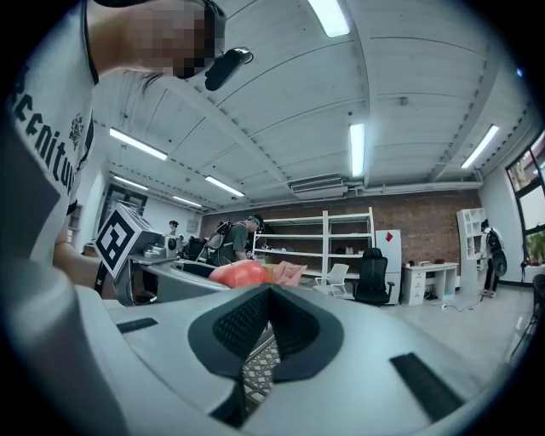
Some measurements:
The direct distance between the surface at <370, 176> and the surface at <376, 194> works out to 41 cm.
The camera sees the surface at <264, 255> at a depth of 322 cm.
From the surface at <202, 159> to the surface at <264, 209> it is 224 cm.
